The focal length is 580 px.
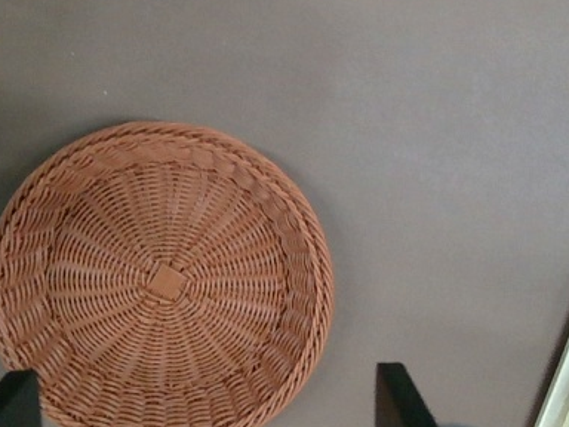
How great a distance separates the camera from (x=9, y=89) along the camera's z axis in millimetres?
507

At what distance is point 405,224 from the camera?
555 mm

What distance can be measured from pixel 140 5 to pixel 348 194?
10.11 inches

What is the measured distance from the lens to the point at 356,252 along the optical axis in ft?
1.83

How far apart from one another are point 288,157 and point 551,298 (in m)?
0.30

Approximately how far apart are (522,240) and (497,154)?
0.296ft

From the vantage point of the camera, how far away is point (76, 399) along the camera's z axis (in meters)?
0.53

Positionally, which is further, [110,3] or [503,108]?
[503,108]

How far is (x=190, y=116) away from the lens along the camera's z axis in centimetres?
52.1

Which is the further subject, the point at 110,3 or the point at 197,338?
the point at 197,338

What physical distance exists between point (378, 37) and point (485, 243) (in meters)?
0.23

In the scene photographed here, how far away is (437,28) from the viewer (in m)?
0.52

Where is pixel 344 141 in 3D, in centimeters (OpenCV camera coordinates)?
(5.6, -6.8, 53.5)

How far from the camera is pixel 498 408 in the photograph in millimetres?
599

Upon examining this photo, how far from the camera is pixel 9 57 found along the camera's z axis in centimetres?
50.2

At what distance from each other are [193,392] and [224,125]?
0.821 ft

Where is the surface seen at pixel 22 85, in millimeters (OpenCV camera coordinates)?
(-233, -115, 507)

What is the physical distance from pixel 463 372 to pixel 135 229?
1.159ft

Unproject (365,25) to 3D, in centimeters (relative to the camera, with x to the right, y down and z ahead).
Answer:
(7.4, -17.2, 51.6)

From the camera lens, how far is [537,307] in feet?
1.91
